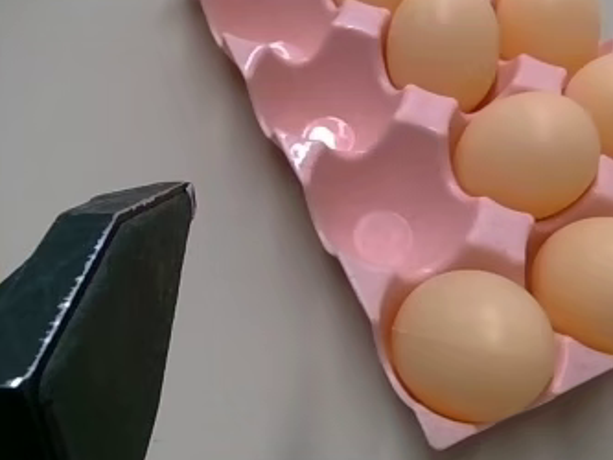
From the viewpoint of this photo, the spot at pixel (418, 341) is 18.3 centimeters away.
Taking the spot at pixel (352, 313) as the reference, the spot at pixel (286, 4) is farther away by 4.7 centimeters.
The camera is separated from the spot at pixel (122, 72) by 27.8 centimeters.
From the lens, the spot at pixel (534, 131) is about 20.6 centimeters away.
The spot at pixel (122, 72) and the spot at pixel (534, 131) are 15.7 centimeters apart.
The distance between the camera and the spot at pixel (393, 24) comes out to 24.1 centimeters.
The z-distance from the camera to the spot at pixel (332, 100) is 24.7 centimeters.
